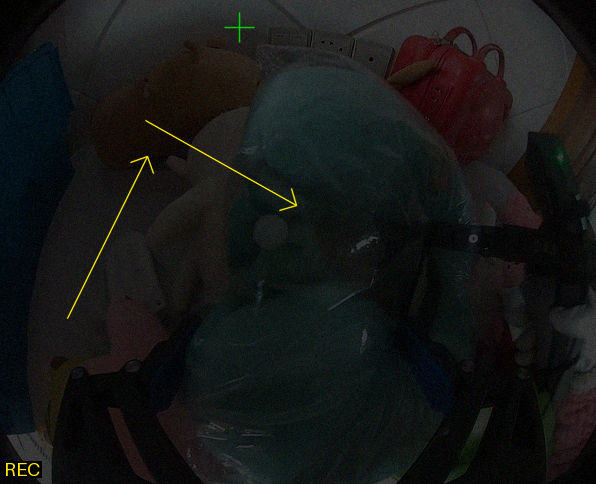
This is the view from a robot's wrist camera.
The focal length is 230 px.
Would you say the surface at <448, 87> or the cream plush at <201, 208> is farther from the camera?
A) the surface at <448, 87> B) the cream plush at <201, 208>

A

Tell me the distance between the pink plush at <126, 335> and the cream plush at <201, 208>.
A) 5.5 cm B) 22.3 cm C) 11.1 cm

C

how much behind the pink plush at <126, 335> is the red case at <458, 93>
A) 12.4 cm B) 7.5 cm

B

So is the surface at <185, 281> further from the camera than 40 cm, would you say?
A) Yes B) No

B

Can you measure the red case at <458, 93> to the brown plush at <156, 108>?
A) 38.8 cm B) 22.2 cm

A

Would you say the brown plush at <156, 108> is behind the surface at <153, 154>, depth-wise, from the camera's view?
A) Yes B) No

B

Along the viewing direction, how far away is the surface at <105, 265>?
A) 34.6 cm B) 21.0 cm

B

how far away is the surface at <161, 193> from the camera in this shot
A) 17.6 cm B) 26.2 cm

B

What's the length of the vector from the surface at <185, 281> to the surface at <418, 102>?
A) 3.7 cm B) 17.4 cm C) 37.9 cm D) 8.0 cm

C

